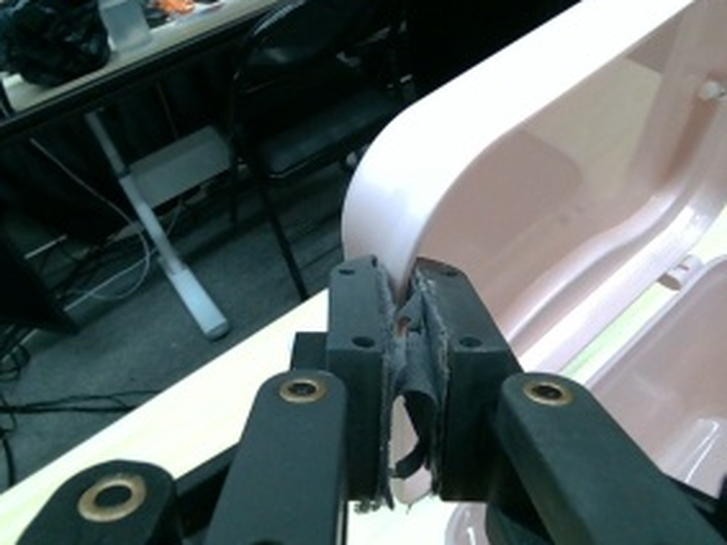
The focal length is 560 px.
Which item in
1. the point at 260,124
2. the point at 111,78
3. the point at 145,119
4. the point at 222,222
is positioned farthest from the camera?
the point at 222,222

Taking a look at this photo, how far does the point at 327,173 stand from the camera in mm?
2084

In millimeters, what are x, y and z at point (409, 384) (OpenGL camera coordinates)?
(7, -18, -91)

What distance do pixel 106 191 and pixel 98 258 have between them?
26.8cm

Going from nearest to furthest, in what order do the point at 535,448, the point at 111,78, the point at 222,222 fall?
the point at 535,448
the point at 111,78
the point at 222,222

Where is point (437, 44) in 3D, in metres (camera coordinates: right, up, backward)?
(0.199, 0.610, -1.507)

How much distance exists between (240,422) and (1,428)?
134.4 centimetres

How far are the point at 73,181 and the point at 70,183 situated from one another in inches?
0.69

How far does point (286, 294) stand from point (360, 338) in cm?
152.0

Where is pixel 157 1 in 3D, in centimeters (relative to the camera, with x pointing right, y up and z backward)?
(-49.0, 64.7, -131.5)

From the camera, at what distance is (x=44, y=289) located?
56.94 inches

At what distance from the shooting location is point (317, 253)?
1709 mm

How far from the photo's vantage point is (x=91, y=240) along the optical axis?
2.014 metres

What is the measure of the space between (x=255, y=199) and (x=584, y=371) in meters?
1.795

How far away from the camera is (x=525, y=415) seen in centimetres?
6.9

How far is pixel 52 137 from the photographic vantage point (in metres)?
1.728

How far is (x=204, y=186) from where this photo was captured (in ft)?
6.567

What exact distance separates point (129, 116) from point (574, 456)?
1.872 m

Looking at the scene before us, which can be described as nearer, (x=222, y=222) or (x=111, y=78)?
(x=111, y=78)

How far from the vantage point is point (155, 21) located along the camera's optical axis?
1.245 m

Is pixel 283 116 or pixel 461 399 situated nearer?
pixel 461 399

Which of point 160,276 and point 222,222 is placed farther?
point 222,222

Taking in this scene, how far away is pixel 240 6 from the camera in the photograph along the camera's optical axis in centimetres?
123.2
